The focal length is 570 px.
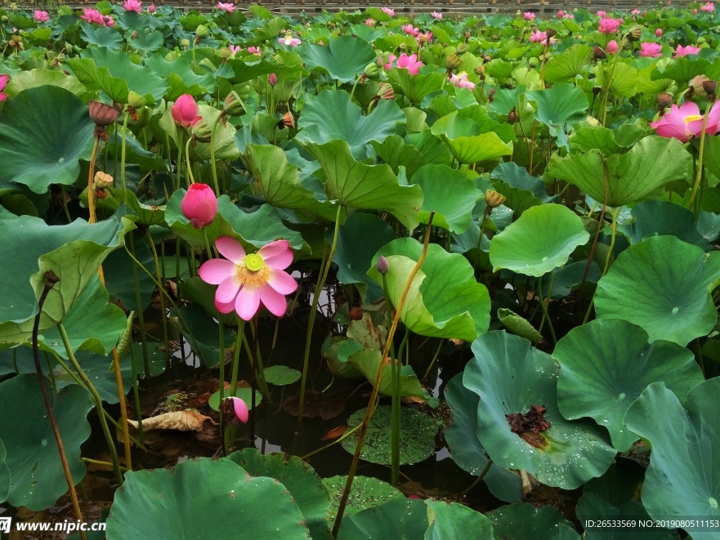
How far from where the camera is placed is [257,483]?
61 cm

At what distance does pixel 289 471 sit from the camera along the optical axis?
2.45 feet

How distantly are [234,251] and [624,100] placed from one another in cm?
256

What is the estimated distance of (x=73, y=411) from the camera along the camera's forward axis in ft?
2.64

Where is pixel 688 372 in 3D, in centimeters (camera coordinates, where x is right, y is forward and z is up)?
(51, 89, -16)

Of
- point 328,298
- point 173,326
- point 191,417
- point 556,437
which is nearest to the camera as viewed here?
point 556,437

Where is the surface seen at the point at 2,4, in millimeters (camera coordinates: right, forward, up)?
(-4366, 6893, 3247)

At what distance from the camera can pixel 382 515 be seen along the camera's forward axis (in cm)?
69

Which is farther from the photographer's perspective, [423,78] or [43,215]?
[423,78]

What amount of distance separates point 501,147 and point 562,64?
144 centimetres

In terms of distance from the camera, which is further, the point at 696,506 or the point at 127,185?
the point at 127,185

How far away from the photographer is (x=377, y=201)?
1.02 m

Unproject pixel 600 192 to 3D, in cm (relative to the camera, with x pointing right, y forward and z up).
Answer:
(48, 115, 16)

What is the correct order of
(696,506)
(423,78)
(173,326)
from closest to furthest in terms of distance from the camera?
(696,506) < (173,326) < (423,78)

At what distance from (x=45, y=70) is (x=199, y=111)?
0.46 meters

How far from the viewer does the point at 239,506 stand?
0.60 metres

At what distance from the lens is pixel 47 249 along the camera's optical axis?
0.80 meters

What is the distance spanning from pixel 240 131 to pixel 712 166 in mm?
1053

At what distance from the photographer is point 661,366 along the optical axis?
0.91 metres

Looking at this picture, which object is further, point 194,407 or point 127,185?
point 127,185

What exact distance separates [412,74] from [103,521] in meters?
1.73

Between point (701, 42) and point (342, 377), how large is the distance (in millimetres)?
3920

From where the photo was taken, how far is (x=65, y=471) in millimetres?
648
